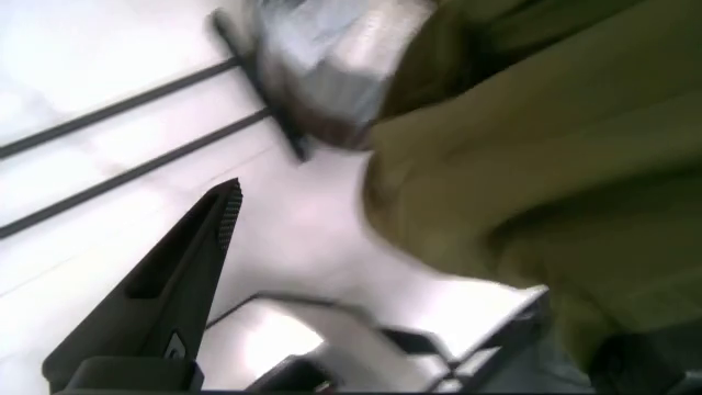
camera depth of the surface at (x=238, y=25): 83.3 centimetres.
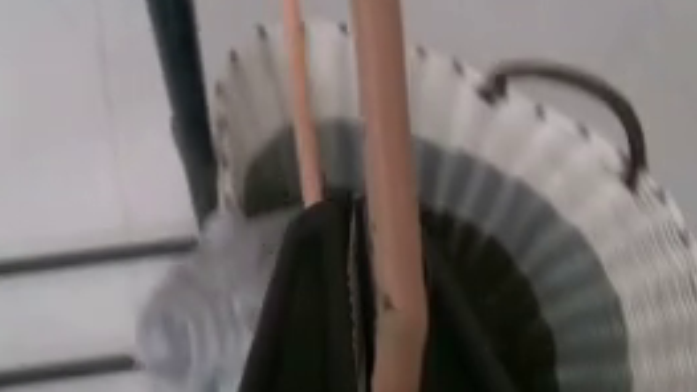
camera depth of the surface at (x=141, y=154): 113.3 centimetres.
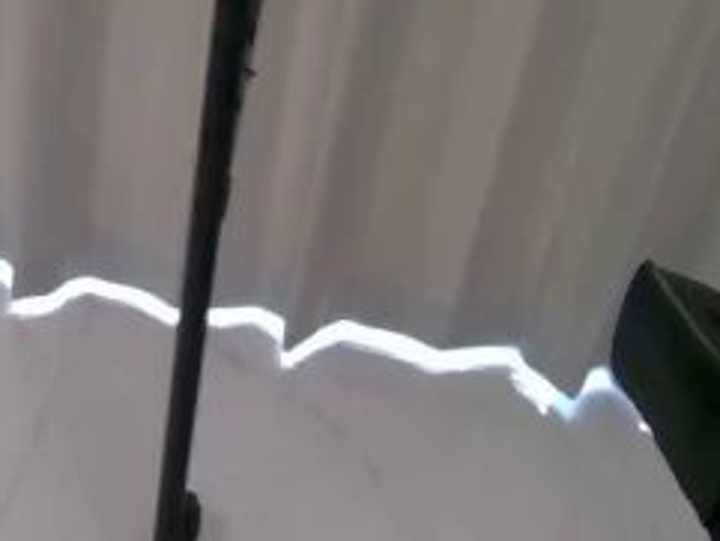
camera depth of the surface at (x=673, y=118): 134.7 centimetres.
